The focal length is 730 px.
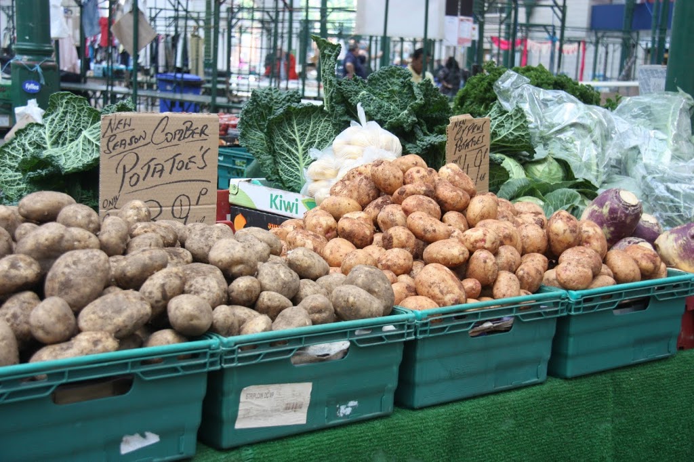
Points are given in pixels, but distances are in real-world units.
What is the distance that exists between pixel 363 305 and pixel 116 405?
702mm

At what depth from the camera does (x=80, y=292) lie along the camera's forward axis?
1746mm

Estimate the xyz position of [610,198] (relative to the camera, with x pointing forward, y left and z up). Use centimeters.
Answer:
(325, -118, 14)

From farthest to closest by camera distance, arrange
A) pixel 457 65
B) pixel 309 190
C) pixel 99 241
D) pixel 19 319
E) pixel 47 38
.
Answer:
pixel 457 65 > pixel 47 38 > pixel 309 190 > pixel 99 241 > pixel 19 319

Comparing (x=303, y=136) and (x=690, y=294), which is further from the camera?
(x=303, y=136)

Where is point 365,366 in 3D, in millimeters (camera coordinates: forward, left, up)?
(1995, -51, -373)

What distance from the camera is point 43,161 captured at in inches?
128

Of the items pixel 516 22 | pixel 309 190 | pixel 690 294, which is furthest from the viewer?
pixel 516 22

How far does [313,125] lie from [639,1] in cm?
2774

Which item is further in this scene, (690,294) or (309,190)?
(309,190)

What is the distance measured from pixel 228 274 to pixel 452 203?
1.06 meters

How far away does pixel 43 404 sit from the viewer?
4.99 feet

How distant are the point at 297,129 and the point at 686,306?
2292 millimetres

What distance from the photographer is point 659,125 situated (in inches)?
209

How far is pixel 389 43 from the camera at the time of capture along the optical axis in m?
12.6

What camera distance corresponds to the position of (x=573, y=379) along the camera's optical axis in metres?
2.50

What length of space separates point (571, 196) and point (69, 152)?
266cm

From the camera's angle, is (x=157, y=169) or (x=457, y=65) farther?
(x=457, y=65)

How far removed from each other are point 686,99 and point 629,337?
140 inches

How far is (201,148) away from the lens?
2893 millimetres

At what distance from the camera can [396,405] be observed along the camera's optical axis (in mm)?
2197

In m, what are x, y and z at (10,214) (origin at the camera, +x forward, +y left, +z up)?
(2.08, 0.96, 0.05)

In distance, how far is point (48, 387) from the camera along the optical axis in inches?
59.7
